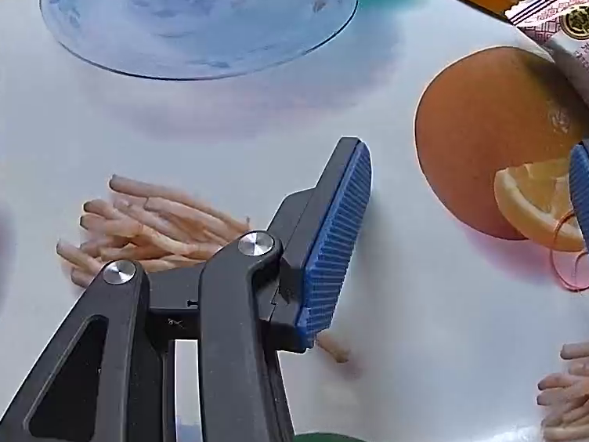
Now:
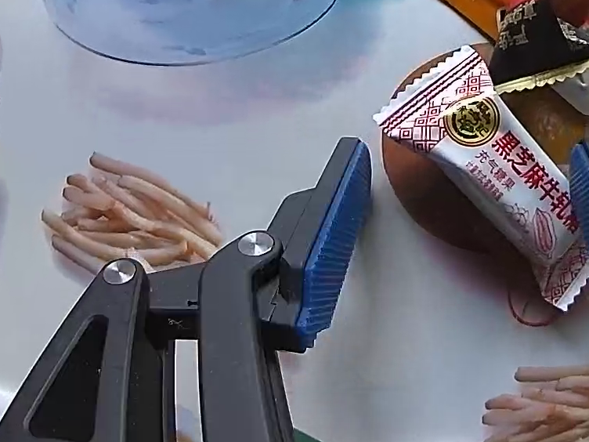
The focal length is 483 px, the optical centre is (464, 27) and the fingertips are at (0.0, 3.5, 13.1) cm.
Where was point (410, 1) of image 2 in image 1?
[427, 10]
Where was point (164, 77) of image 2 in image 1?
[186, 92]
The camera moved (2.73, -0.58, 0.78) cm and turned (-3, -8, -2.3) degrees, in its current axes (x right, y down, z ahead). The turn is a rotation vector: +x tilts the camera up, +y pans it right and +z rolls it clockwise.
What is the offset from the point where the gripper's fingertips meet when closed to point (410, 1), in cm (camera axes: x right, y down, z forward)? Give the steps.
Same point in image 1: (427, 10)
Lens distortion: small
With the camera's turn undone = (427, 10) rotated by (3, 8, 2.3) degrees = (496, -16)
Parallax in x = 496 - 410 = 86 px
Pixels from centre = 496 - 464 = 32 px
Depth = (focal length · move right - pixels from centre · move ahead) / parallax = (483 · 2.73 - 32 · 0.78) / 86 = (1318.59 - 24.96) / 86 = 1293.63 / 86 = 15.0 cm
Right of the camera = (x - centre x) · depth / focal length = (410 - 464) · 15.0 / 483 = -1.7 cm
Down from the camera = (y - centre y) · depth / focal length = (1 - 27) · 15.0 / 483 = -0.8 cm
From the fingertips = (right, down, depth) - fingertips = (-1.7, -0.8, 15.0) - (0.0, 3.5, 13.1) = (-1.7, -4.3, 1.9) cm
Between the fingers? no
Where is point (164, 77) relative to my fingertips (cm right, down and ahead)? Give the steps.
Same point in image 1: (186, 92)
Lens distortion: too large to triangulate
Estimated depth ≈ 12.3 cm
Right of the camera ≈ -9.0 cm
Down from the camera ≈ 1.5 cm
From the fingertips = (right, down, depth) - fingertips = (-9.0, 1.5, 12.3) - (0.0, 3.5, 13.1) = (-9.0, -2.0, -0.8) cm
Between the fingers? no
